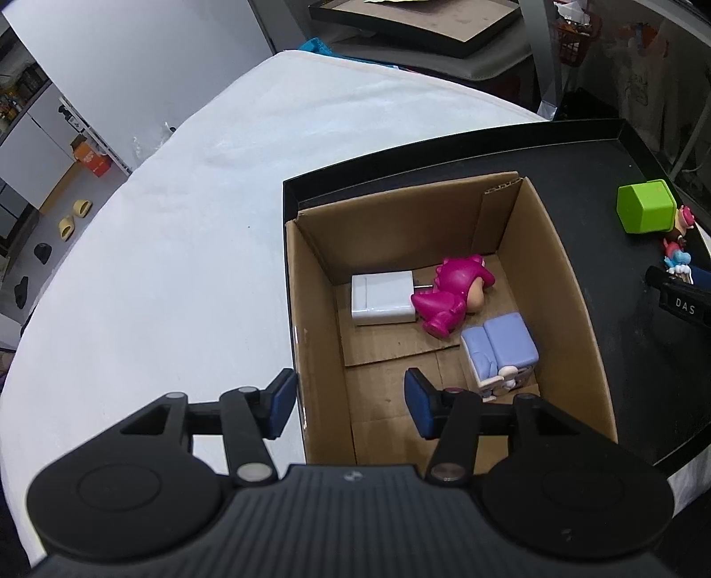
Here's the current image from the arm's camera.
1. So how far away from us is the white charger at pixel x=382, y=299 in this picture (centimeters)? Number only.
23.9
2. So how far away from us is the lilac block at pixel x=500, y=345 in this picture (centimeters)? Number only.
18.9
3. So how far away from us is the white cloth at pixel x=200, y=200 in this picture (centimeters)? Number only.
39.4
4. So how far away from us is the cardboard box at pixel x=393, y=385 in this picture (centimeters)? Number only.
23.8
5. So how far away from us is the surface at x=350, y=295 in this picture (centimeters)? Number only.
26.5
